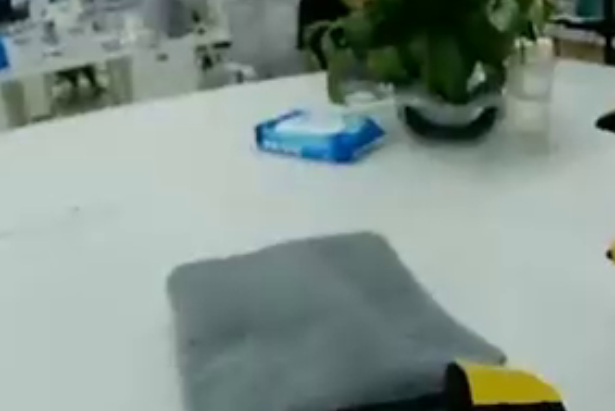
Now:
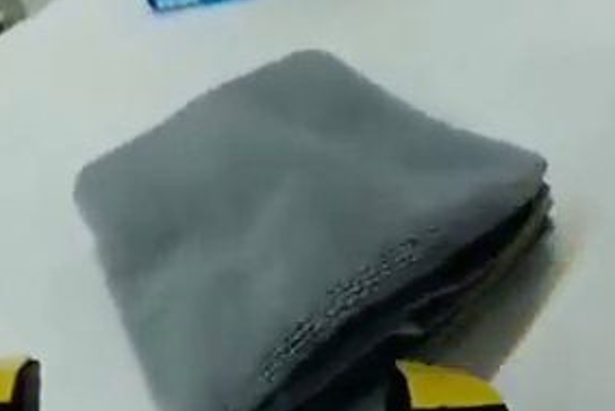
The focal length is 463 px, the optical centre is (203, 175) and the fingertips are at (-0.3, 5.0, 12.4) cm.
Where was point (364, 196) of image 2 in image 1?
[377, 345]
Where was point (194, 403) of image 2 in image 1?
out of view
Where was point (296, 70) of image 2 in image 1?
[359, 246]
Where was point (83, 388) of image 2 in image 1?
out of view
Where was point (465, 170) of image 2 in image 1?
[452, 350]
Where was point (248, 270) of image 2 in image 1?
[288, 368]
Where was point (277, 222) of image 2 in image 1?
[315, 344]
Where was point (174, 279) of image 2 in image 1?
[234, 361]
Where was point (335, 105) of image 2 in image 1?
[378, 280]
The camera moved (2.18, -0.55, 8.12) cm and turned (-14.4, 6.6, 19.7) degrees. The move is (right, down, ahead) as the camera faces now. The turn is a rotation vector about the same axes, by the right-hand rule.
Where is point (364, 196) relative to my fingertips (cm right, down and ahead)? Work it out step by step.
Same point in image 1: (377, 345)
Lens distortion: too large to triangulate
Depth ≈ 15.4 cm
Right of the camera ≈ 5.6 cm
Down from the camera ≈ 0.7 cm
Offset = (right, down, depth) − fingertips = (5.6, 0.7, 15.4) − (-0.3, 5.0, 12.4) = (5.9, -4.3, 3.0) cm
Between the fingers? no
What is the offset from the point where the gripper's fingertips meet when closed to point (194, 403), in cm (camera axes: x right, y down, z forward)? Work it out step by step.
Same point in image 1: out of view, so can't triangulate
Depth ≈ 13.1 cm
Right of the camera ≈ -0.3 cm
Down from the camera ≈ 7.0 cm
Offset = (right, down, depth) − fingertips = (-0.3, 7.0, 13.1) − (-0.3, 5.0, 12.4) = (0.0, 2.0, 0.7) cm
Between the fingers? no
